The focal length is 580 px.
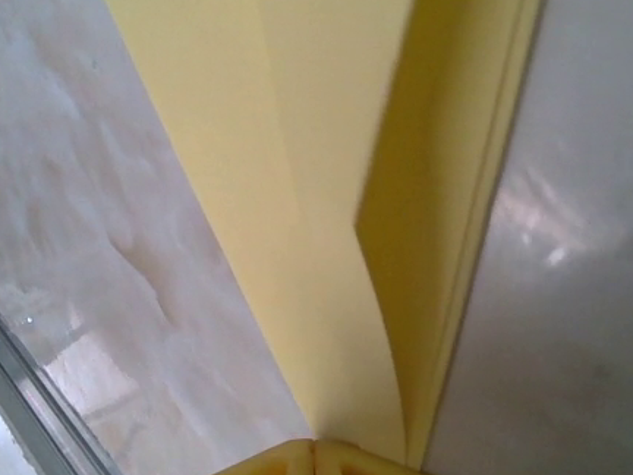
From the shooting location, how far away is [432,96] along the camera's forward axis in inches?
2.41

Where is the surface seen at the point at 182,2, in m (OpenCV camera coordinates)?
(-0.020, -0.035, 0.086)

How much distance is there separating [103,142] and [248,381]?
0.187ft

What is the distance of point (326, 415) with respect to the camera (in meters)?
0.09

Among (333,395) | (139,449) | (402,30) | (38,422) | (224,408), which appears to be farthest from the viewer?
(38,422)

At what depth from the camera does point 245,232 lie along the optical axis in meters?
0.09

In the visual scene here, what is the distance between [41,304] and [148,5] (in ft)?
0.40

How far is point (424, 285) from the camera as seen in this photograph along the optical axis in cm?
6.9

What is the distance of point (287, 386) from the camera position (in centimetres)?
9.4

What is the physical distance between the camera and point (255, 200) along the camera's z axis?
0.287 ft

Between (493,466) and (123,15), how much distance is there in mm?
90

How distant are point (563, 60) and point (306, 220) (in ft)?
0.13

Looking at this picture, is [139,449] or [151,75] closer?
[151,75]

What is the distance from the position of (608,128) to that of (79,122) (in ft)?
0.35

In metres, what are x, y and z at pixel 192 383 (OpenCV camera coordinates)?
(-0.026, 0.030, 0.119)

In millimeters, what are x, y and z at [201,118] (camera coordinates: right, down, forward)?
(-18, -19, 91)

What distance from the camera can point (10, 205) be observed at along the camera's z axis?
0.571ft

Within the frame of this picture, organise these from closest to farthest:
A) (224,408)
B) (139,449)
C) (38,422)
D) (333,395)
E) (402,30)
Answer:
(402,30) → (333,395) → (224,408) → (139,449) → (38,422)

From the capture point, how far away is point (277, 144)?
81mm

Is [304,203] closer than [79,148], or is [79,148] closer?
[304,203]

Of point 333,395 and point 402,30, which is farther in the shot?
point 333,395

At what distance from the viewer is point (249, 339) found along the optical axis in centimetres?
9.9
